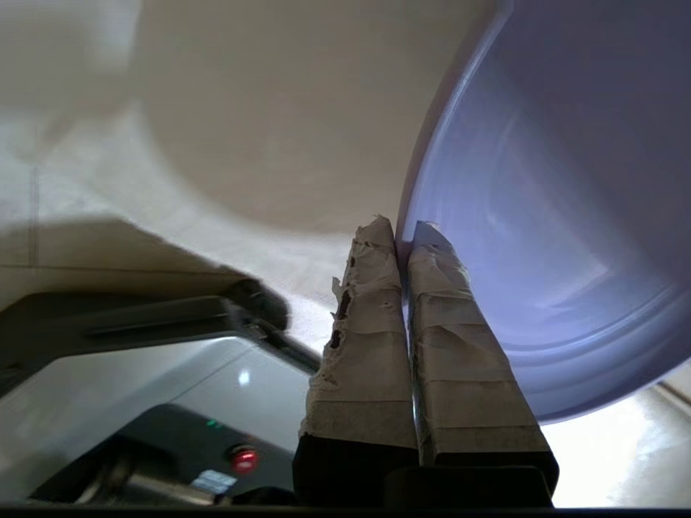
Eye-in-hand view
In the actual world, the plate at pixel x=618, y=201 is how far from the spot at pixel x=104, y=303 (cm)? 54.8
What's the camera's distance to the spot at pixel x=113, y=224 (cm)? 58.0
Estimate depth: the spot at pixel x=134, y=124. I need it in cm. 54.3
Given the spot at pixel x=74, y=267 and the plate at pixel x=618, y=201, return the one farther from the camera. spot at pixel x=74, y=267
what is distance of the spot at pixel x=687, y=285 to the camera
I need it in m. 0.198
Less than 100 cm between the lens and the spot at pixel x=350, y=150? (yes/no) Yes.
